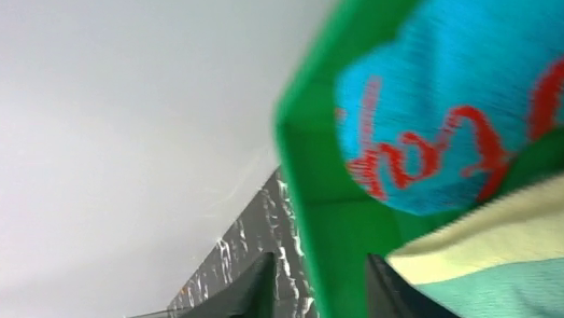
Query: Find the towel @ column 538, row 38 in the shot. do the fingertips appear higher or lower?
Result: lower
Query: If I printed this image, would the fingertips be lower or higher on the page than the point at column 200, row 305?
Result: higher
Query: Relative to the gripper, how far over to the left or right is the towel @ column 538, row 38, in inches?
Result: right: 2.3 in
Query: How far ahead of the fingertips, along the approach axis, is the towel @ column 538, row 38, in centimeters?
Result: 2.5 cm
